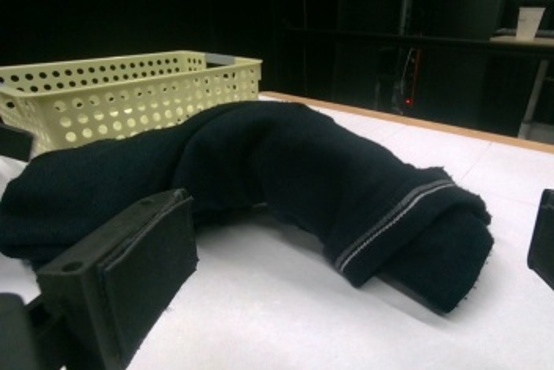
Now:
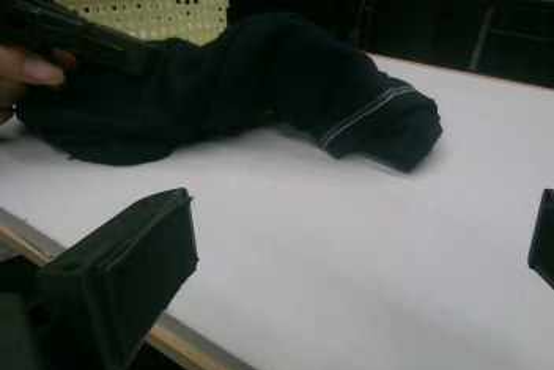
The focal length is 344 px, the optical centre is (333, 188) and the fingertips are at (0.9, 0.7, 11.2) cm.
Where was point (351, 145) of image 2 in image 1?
[373, 270]
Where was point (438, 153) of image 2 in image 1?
[489, 280]
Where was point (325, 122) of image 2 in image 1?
[334, 243]
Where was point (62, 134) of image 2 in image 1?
[21, 250]
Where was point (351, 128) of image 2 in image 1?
[368, 249]
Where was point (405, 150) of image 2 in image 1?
[442, 284]
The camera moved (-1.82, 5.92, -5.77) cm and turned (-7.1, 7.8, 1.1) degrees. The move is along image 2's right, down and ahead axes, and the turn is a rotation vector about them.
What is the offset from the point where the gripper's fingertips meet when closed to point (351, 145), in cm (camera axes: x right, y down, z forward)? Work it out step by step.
Same point in image 1: (373, 270)
Lens distortion: small
Without the rotation = (373, 270) rotated by (7.1, -7.8, -1.1) degrees = (327, 225)
Parallax in y = 225 − 145 = 80 px
Pixels from centre = 225 − 188 = 37 px
Depth = (focal length × move down − pixels from centre × move ahead) / parallax = (344 × 5.92 − 37 × (-5.77)) / 80 = (2036.48 − (-213.49)) / 80 = 2249.97 / 80 = 28.1 cm
Right of the camera = (x − centre x) × depth / focal length = (351 − 333) × 28.1 / 344 = 1.5 cm
Down from the camera = (y − centre y) × depth / focal length = (145 − 188) × 28.1 / 344 = -3.5 cm
Offset = (right, down, depth) − fingertips = (1.5, -3.5, 28.1) − (0.9, 0.7, 11.2) = (0.6, -4.2, 16.9) cm
Between the fingers? no
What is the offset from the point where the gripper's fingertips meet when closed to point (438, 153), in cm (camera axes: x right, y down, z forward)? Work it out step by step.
Same point in image 1: (489, 280)
Lens distortion: small
Without the rotation = (489, 280) rotated by (7.1, -7.8, -1.1) degrees = (434, 230)
Parallax in y = 230 − 153 = 77 px
Pixels from centre = 230 − 188 = 42 px
Depth = (focal length × move down − pixels from centre × move ahead) / parallax = (344 × 5.92 − 42 × (-5.77)) / 77 = (2036.48 − (-242.34)) / 77 = 2278.82 / 77 = 29.6 cm
Right of the camera = (x − centre x) × depth / focal length = (438 − 333) × 29.6 / 344 = 9.0 cm
Down from the camera = (y − centre y) × depth / focal length = (153 − 188) × 29.6 / 344 = -3.0 cm
Offset = (right, down, depth) − fingertips = (9.0, -3.0, 29.6) − (0.9, 0.7, 11.2) = (8.1, -3.7, 18.4) cm
Between the fingers? no
